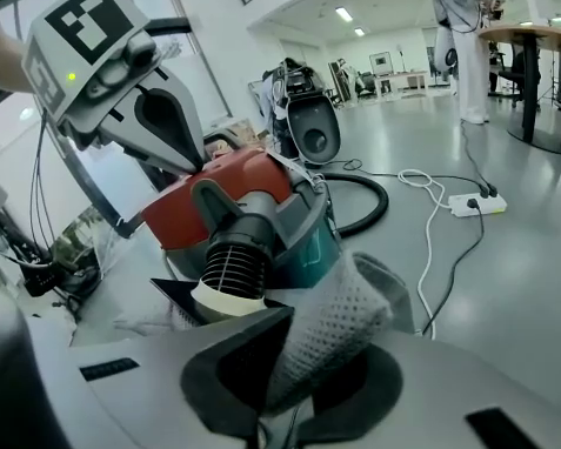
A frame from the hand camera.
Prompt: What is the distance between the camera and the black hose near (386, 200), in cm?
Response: 60.4 cm.

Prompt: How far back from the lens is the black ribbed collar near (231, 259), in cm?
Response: 13.8 cm.

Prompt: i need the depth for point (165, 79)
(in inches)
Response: 5.0 in.

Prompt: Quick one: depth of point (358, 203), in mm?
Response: 694 mm.

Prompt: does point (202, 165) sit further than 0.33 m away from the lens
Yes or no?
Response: No.

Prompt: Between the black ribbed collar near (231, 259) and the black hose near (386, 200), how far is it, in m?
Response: 0.651 m.

